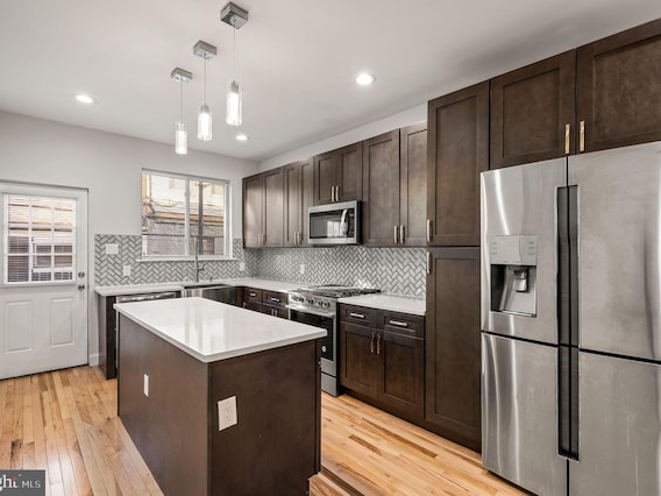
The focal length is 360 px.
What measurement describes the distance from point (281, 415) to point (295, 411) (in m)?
0.08

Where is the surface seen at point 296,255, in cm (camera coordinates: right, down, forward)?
(-48, 11, 509)

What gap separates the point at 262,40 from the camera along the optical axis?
2380 mm

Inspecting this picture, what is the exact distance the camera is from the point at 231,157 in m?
5.46

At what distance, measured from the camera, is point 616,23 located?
213 centimetres

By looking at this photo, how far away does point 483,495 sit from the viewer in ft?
6.64

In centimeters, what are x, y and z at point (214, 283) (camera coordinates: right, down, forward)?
(-153, 47, 486)

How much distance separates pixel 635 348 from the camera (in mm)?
1668

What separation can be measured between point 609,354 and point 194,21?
2.88m

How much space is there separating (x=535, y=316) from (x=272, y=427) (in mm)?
1506

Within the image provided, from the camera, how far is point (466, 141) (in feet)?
7.97

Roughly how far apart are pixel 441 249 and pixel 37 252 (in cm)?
416

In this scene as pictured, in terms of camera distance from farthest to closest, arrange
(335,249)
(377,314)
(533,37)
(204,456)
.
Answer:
1. (335,249)
2. (377,314)
3. (533,37)
4. (204,456)

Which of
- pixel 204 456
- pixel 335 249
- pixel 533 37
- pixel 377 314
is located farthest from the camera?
pixel 335 249

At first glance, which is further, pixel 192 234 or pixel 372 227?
pixel 192 234

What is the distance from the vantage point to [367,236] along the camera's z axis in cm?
353

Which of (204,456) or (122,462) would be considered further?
(122,462)

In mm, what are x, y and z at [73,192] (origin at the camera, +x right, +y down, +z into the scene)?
(-2888, -622, 4167)

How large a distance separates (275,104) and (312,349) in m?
2.53

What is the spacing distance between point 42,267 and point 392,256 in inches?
148

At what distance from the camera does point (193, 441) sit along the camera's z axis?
5.45 feet

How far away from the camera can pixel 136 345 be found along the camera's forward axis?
246cm

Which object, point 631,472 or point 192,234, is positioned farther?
point 192,234
